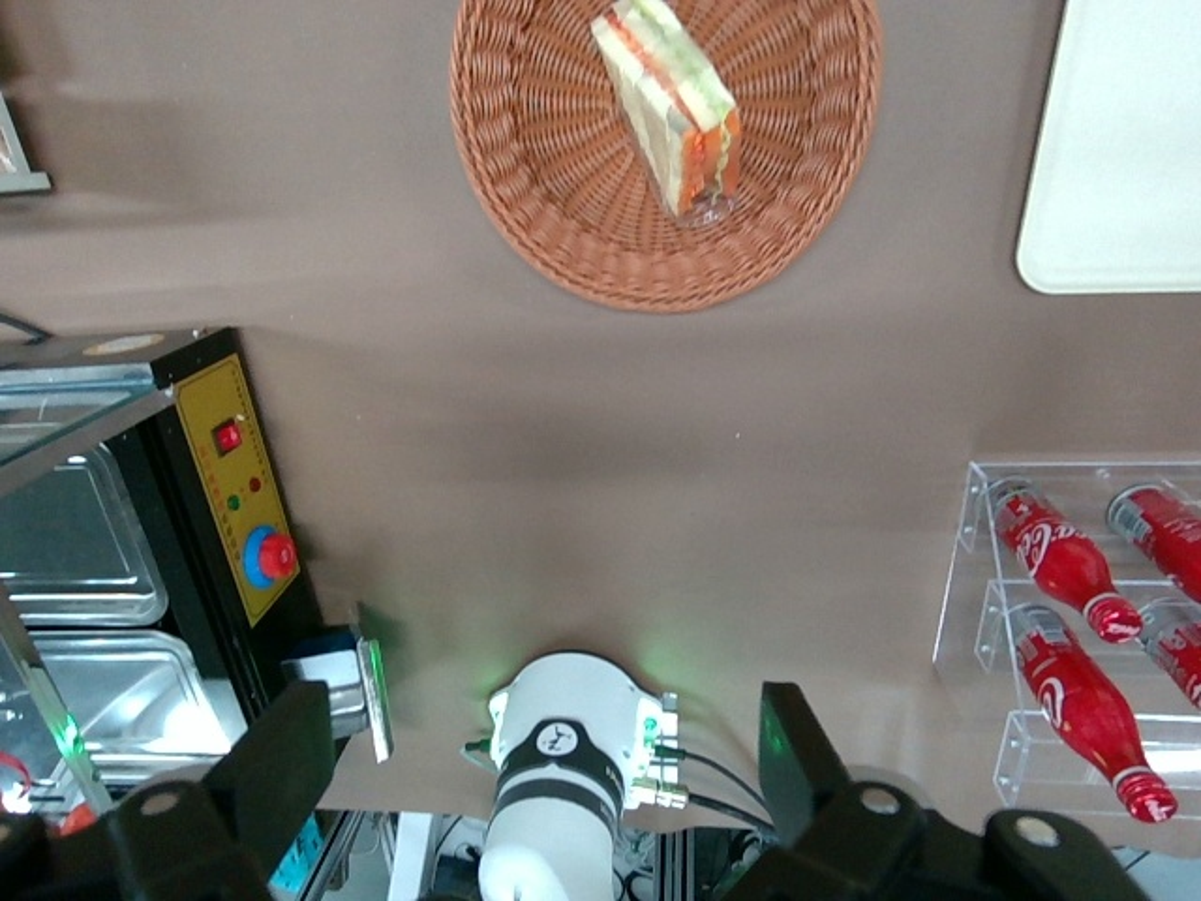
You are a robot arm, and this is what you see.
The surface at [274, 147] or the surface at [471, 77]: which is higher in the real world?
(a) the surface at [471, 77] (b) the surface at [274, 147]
(a)
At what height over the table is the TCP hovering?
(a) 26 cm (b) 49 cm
(b)
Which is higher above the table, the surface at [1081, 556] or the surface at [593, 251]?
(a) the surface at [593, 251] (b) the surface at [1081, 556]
(b)
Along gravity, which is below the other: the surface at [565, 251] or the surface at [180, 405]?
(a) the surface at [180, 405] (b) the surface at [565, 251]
(b)
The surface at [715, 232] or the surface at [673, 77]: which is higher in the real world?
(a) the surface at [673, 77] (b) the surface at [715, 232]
(a)
